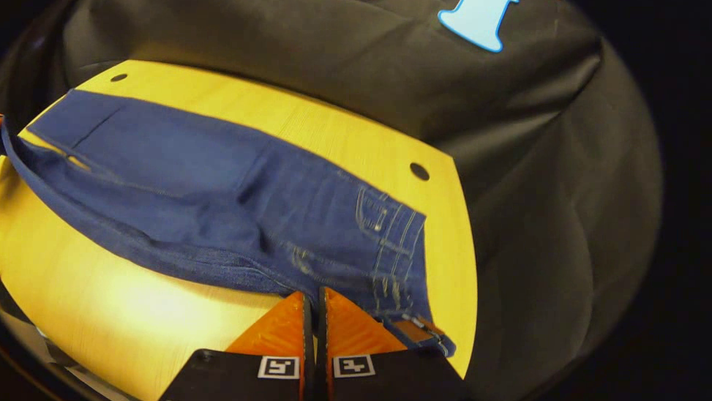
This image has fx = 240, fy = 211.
spatial distance the surface at 369,157 to the surface at 426,154 (centimetres) = 17.4
the surface at 194,115 distance to camera (centimetres) = 29.7
the surface at 466,166 depth (centimetres) = 59.2
dist the surface at 466,166 to the surface at 481,151 (centimetres) = 7.0
distance from camera to the surface at 332,113 (centimetres) = 46.8
depth to the surface at 426,154 (centimetres) = 52.3
closer: the surface at 369,157 or the surface at 481,151 = surface at 369,157
the surface at 429,235 camera range (centimetres) = 36.8
